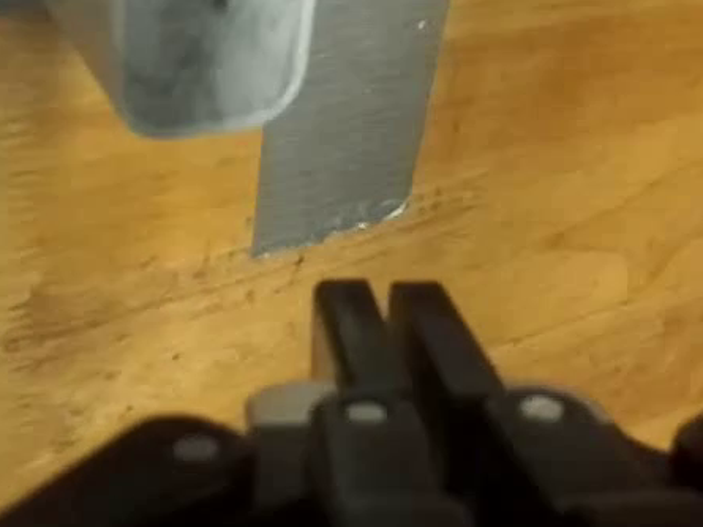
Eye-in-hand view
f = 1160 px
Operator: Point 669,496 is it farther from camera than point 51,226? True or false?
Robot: false
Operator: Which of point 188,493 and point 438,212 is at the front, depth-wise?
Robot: point 188,493
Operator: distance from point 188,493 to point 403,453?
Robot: approximately 0.9 inches
